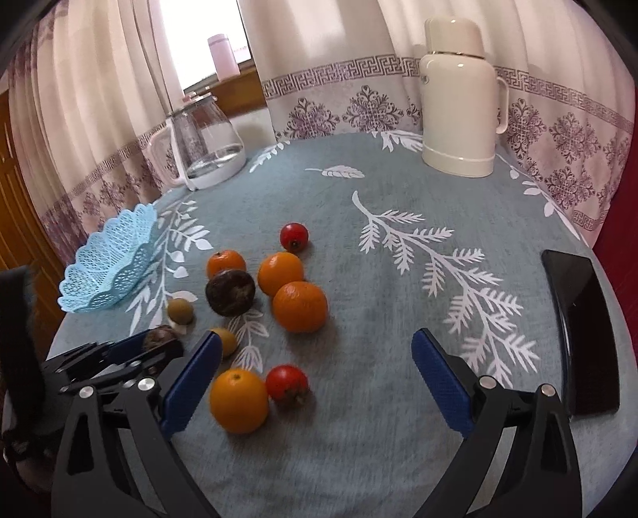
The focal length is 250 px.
* **measured distance point x=205, y=401 to the cream thermos at x=459, y=108 (meters):** 0.42
* **the yellow-orange fruit at x=238, y=399 distance from lens (meters):** 0.12
* **distant one of the cream thermos at x=459, y=108, point x=402, y=110:** point x=402, y=110
* **distance camera to point x=359, y=386 (meters):** 0.14
* **dist point x=402, y=110 to the yellow-orange fruit at x=238, y=399 (meters):** 0.59
